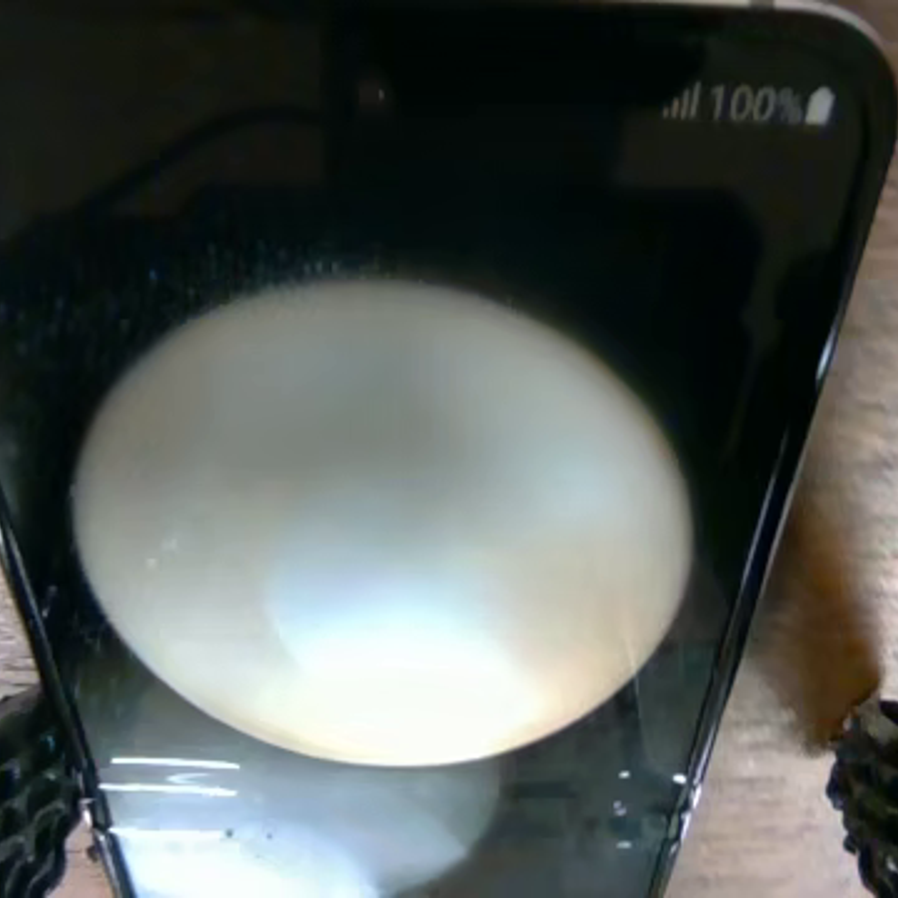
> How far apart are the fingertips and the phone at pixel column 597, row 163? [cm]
approx. 6.7 centimeters
